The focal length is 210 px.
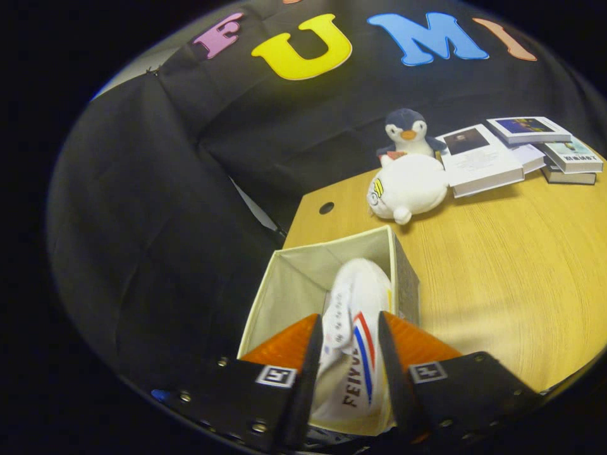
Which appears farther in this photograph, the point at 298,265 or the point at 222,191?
the point at 222,191

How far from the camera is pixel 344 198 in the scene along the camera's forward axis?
663mm

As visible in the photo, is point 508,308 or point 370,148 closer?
point 508,308

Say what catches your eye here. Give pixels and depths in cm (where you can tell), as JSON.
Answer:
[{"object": "storage box", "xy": [291, 284], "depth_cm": 33.8}, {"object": "books", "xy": [506, 155], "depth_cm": 24.7}, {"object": "shoe", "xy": [355, 328]}, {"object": "penguin toy", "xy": [408, 133], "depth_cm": 38.7}, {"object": "round plush", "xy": [408, 186], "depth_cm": 36.7}, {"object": "tabletop", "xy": [525, 272]}]

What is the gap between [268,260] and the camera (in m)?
1.02

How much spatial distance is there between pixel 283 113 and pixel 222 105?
0.940 feet

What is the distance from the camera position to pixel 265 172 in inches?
35.26

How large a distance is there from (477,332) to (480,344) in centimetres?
2.5

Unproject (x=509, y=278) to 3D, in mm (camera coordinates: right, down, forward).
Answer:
(313, 91, 192)

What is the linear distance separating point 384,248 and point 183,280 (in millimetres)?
747

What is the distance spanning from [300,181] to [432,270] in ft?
2.33

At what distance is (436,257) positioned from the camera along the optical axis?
0.32 m

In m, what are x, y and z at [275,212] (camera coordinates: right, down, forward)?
(-0.147, -0.089, 1.086)

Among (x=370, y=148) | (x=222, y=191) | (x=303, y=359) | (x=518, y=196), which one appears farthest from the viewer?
(x=222, y=191)

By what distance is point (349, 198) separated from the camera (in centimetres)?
64.9

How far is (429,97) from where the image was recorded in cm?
45.3

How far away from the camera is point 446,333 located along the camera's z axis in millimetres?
212

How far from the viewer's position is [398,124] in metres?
0.39
